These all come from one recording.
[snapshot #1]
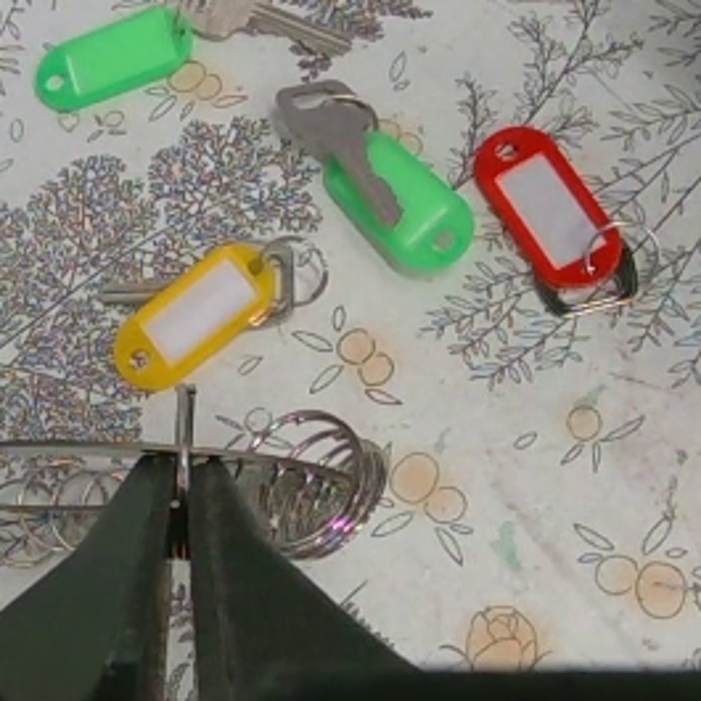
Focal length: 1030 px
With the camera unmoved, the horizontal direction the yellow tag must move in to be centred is right.
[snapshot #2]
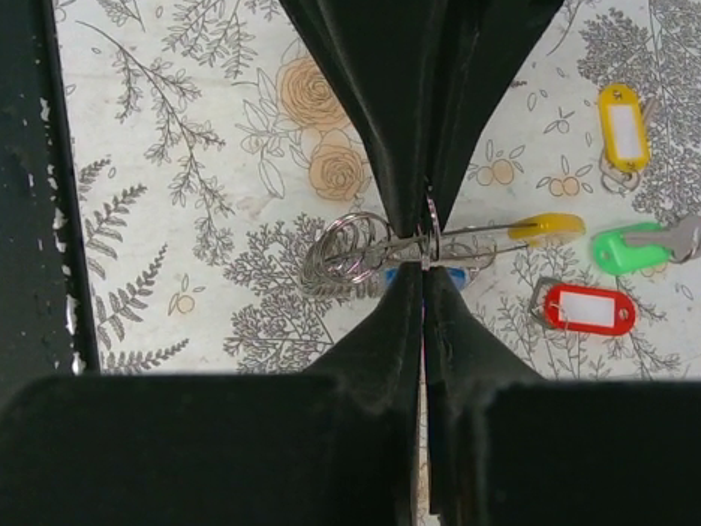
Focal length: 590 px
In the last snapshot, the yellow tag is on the right.
